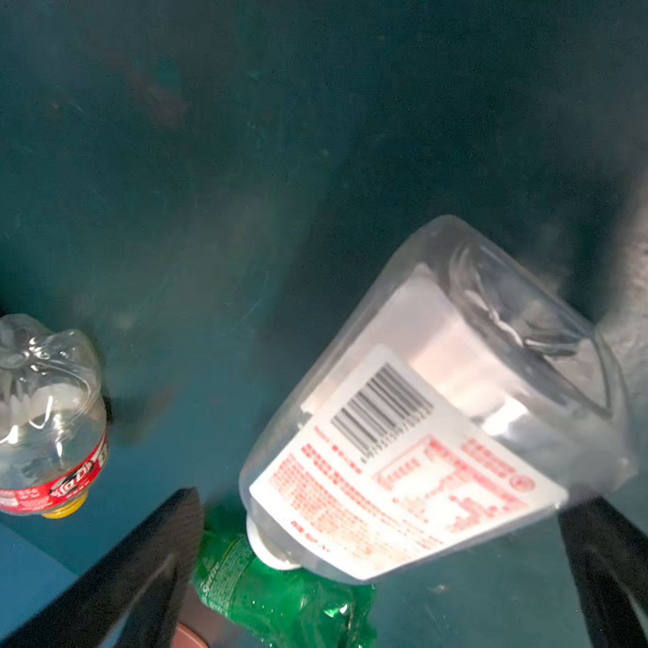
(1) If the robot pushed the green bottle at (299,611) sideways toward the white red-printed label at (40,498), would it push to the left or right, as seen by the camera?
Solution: left
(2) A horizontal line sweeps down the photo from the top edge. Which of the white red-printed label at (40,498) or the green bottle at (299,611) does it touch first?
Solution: the white red-printed label
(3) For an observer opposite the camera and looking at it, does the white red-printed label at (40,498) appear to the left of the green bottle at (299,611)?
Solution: no
